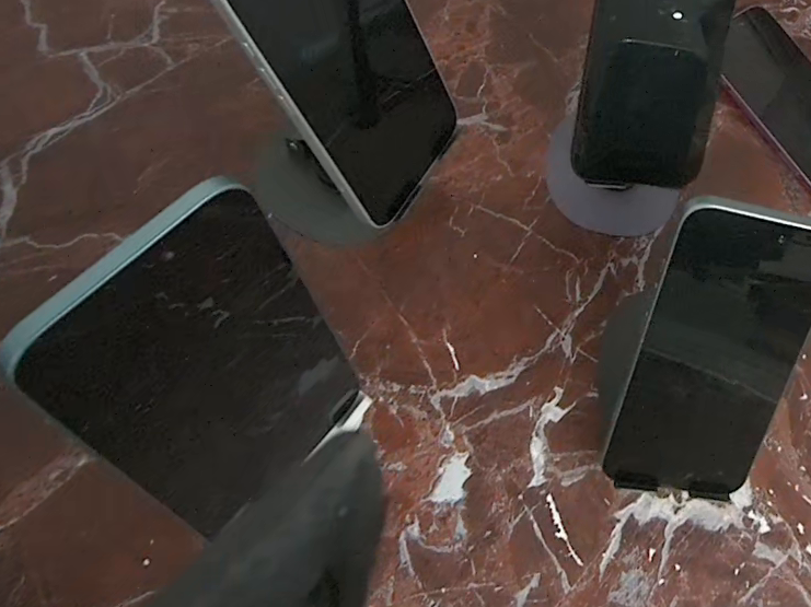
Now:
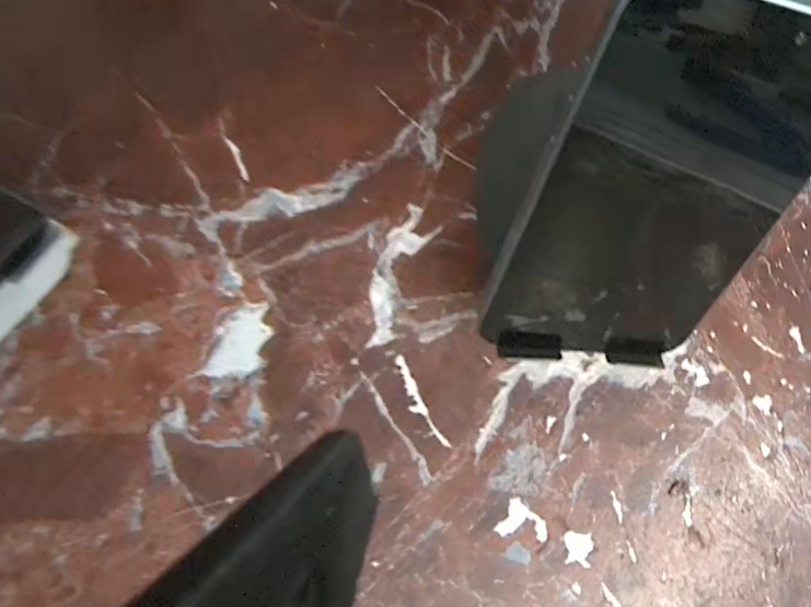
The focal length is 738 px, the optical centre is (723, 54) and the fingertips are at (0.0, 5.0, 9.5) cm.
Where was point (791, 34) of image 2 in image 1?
[773, 239]
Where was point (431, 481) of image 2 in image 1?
[570, 591]
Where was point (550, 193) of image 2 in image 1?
[640, 369]
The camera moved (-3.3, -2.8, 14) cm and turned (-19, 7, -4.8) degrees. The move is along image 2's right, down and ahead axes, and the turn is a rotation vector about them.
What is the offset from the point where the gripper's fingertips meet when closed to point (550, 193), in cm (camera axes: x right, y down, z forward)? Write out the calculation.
In image 1: (640, 369)
Lens distortion: small, but non-square pixels can throw off triangulation
Depth ≈ 18.9 cm
Right of the camera ≈ -4.4 cm
Down from the camera ≈ 3.3 cm
From the fingertips = (right, down, depth) − fingertips = (-4.4, 3.3, 18.9) − (0.0, 5.0, 9.5) = (-4.4, -1.7, 9.4) cm
Would closing now pinch that exact spot? no
